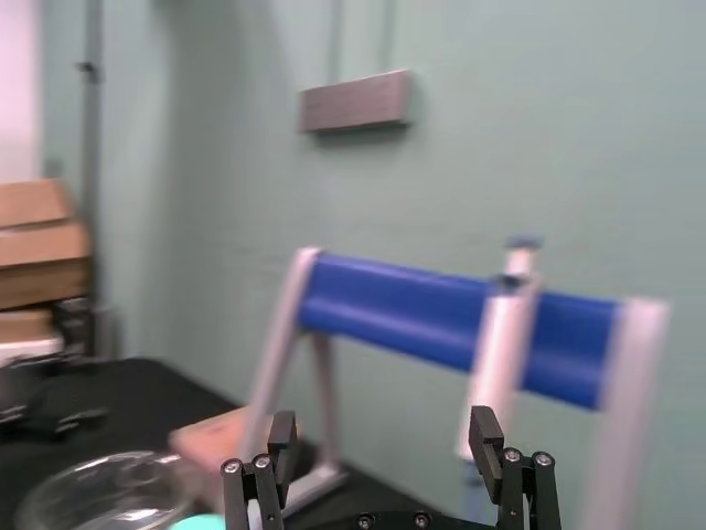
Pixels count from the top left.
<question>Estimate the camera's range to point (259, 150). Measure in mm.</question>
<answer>1069 mm</answer>
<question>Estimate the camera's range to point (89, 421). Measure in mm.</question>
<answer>389 mm</answer>
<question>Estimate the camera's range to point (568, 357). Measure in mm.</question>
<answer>271 mm</answer>
